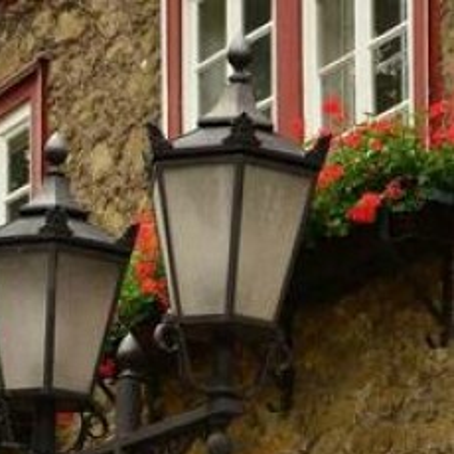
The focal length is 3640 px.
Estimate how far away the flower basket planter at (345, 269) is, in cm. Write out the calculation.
Edge pixels: (290, 289), (387, 261)
Real span ≈ 34.2 cm
Apparent span = √((387 - 290)² + (289 - 261)²) = 101 px
Distance = focal length · real span / apparent span = 3640 · 34.2 / 101 = 1232.6 cm
